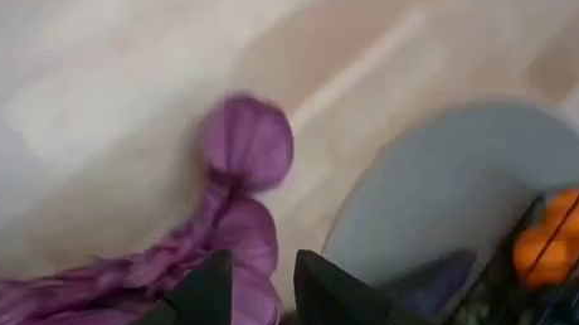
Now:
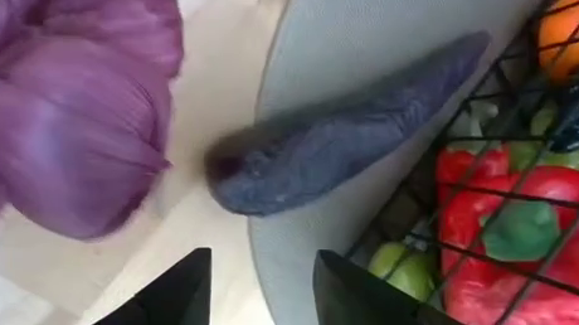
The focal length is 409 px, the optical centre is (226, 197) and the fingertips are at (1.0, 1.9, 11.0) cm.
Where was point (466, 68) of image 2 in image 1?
[460, 278]
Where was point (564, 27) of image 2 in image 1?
[529, 255]
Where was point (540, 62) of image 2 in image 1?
[517, 274]
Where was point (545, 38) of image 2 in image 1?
[518, 261]
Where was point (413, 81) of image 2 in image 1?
[422, 287]
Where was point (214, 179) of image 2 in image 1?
out of view
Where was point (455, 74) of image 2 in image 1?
[453, 282]
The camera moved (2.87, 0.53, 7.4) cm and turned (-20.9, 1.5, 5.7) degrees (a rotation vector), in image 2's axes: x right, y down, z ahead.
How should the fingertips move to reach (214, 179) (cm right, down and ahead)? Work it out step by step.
In image 1: out of view, so can't triangulate
Depth by eye ≈ 16.4 cm
Right of the camera = (x - centre x) * depth / focal length = (214 - 226) * 16.4 / 409 = -0.5 cm
Down from the camera = (y - centre y) * depth / focal length = (179 - 197) * 16.4 / 409 = -0.7 cm
From the fingertips = (right, down, depth) - fingertips = (-0.5, -0.7, 16.4) - (1.0, 1.9, 11.0) = (-1.5, -2.6, 5.4) cm
Between the fingers? no
